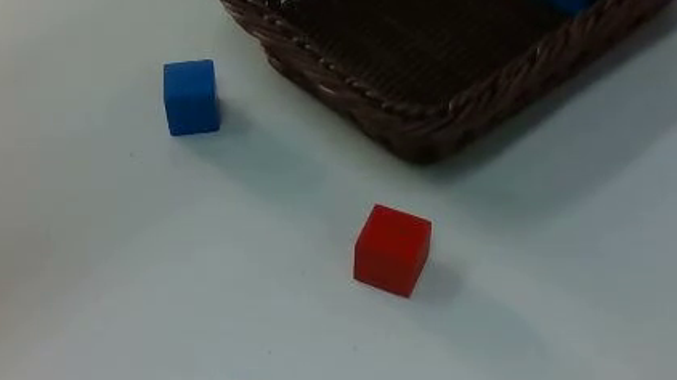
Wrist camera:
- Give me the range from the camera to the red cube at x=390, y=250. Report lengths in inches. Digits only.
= 17.9
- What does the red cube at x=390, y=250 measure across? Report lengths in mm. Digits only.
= 32
